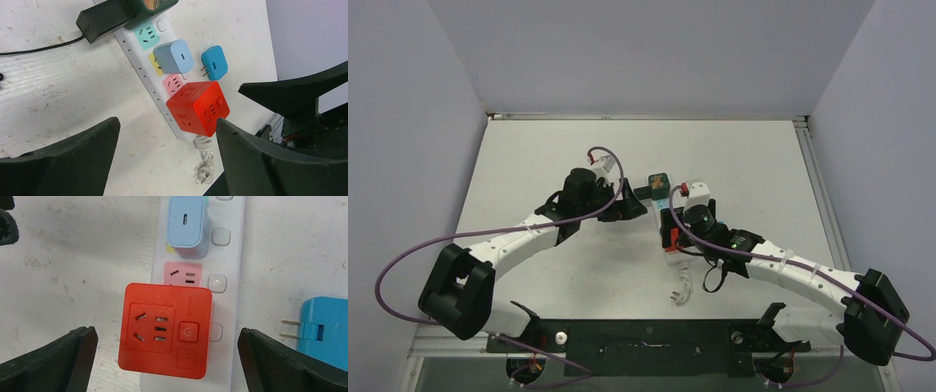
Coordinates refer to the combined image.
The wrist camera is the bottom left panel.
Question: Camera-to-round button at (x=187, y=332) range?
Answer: Around 6.6 inches

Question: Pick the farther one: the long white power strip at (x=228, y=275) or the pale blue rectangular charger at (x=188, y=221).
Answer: The long white power strip

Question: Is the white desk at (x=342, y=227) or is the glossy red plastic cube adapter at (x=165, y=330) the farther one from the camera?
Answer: The white desk

